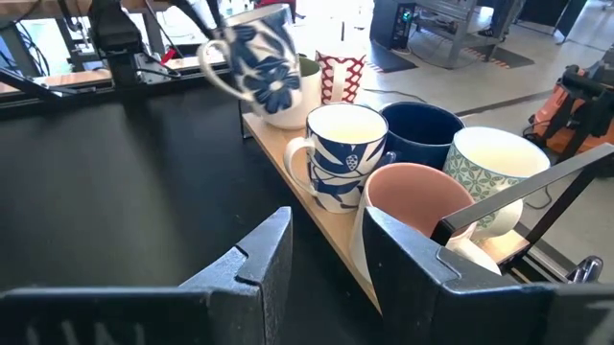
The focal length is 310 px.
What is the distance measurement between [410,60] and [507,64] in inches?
40.08

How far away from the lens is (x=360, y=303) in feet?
1.07

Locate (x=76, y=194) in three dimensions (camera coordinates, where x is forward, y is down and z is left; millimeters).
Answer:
(435, 30, 320)

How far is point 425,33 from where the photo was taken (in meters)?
3.78

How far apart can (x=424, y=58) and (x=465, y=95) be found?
31.90 inches

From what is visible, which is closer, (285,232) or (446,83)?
(285,232)

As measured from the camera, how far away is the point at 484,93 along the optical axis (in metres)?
2.62

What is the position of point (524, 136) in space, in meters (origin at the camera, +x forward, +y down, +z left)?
(2.051, -0.242, -1.468)

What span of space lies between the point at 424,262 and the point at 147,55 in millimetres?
764

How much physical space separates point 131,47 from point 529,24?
4828 mm

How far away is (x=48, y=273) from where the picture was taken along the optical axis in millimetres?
340

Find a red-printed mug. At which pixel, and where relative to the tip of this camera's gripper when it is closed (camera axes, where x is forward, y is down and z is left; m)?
(341, 78), offset (0.351, -0.159, -0.045)

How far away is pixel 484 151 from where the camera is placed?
29.0 cm

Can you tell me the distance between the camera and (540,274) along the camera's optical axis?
0.34 metres

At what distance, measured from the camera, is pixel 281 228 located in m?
0.09

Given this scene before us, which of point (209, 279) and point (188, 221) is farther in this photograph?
point (188, 221)

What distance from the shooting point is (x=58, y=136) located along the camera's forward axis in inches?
21.38

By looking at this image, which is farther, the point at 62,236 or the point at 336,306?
the point at 62,236
